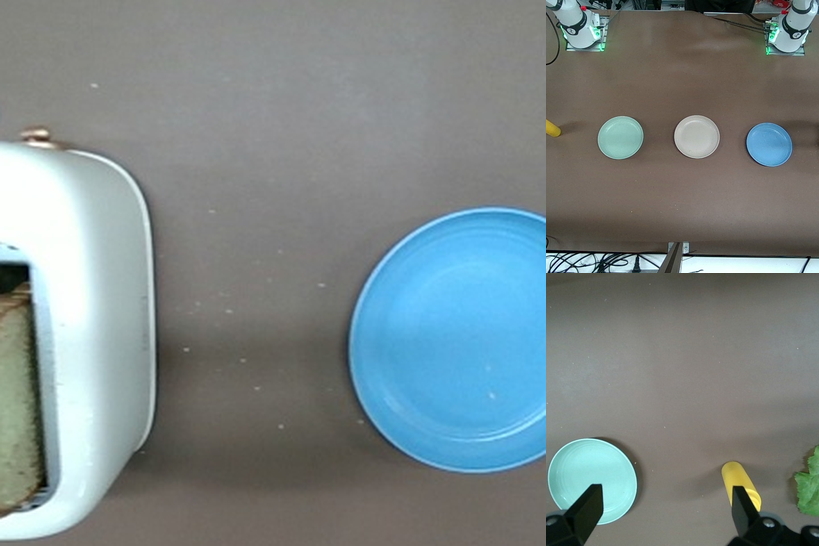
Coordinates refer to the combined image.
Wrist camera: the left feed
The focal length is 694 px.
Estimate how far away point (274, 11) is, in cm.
47.4
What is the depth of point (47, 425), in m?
0.38
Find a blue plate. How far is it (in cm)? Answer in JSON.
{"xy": [486, 338], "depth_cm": 52.6}
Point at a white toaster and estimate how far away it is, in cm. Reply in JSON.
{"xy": [100, 334], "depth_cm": 38.0}
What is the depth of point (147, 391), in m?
0.51
